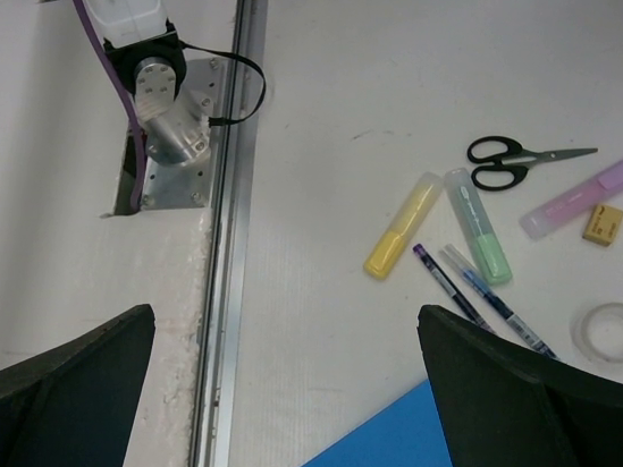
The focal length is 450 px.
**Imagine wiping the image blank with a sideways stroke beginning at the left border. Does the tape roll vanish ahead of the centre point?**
no

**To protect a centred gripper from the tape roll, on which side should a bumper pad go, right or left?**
right

